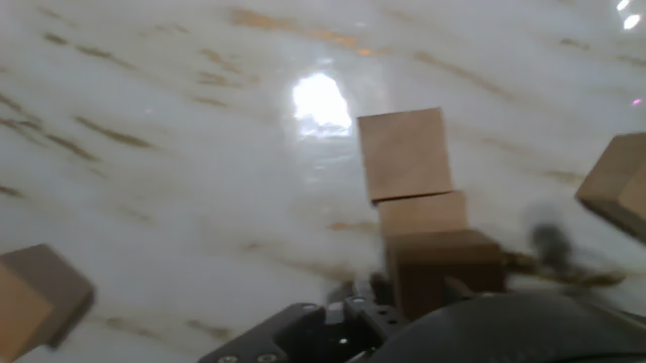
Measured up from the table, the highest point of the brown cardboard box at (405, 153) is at 6.1 cm.
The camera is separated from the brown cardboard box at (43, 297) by 33.4 cm.
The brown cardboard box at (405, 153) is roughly 5.6 cm across.
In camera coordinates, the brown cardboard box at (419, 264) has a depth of 25.8 cm.
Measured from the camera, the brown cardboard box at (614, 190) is 31.5 cm away.
